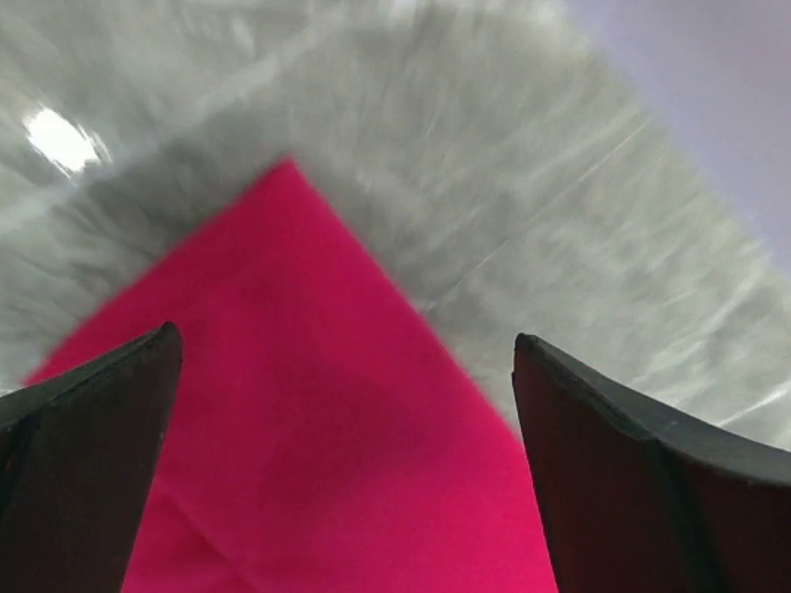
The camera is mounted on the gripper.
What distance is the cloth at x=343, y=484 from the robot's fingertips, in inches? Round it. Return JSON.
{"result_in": 3}
